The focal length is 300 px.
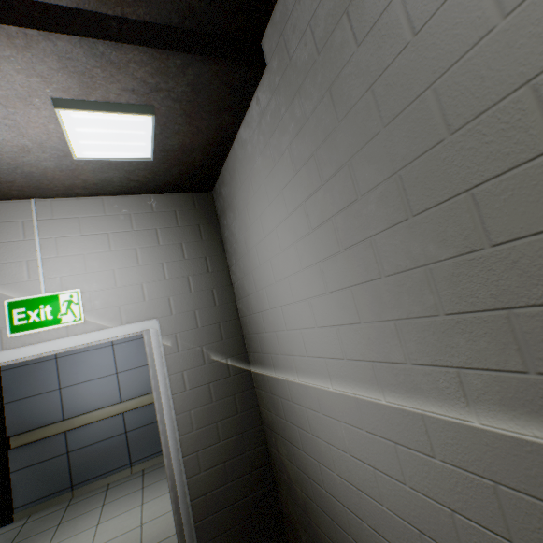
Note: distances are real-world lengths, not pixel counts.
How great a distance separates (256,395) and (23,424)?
4.22 m

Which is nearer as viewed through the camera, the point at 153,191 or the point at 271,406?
the point at 271,406

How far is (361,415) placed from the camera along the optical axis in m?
1.43

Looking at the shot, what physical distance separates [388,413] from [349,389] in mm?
252

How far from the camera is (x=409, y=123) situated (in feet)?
3.08

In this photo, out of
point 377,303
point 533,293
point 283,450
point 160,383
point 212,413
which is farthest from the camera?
point 212,413

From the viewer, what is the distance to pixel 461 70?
774mm

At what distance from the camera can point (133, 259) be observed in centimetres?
271

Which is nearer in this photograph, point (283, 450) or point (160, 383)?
point (160, 383)

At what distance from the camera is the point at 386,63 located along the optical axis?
98cm

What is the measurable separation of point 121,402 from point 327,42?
5.76 metres

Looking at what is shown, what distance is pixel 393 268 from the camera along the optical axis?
1.10 m

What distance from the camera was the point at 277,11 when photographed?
152 centimetres

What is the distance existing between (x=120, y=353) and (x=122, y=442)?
4.70ft

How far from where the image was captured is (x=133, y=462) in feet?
16.7

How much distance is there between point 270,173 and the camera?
6.15 feet

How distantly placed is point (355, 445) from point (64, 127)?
236 centimetres

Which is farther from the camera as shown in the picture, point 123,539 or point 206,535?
point 123,539

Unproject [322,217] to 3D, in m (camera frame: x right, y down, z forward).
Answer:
(0.25, -0.27, 1.45)

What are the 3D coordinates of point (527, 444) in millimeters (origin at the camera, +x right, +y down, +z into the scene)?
(679, 457, 784)

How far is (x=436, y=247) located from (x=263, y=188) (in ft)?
4.32

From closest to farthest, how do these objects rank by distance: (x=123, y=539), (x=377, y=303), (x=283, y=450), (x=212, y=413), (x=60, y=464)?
(x=377, y=303) < (x=283, y=450) < (x=212, y=413) < (x=123, y=539) < (x=60, y=464)

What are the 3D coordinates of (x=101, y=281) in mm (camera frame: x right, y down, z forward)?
(-1439, 85, 2583)
